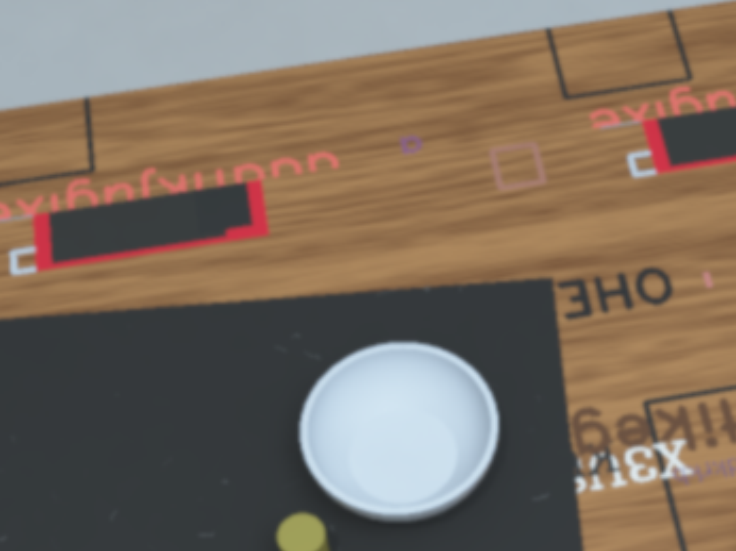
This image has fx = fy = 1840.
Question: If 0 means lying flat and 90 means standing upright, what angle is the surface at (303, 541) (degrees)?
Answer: 1

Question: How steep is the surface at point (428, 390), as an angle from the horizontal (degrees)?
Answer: 46

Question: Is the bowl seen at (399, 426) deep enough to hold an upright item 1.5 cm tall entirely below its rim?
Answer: Yes.

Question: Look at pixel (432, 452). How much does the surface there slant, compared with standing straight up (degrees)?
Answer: 90

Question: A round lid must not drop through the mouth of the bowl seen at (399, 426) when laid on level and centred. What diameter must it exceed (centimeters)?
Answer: 8.9

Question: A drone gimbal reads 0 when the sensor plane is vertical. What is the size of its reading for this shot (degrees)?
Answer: 55

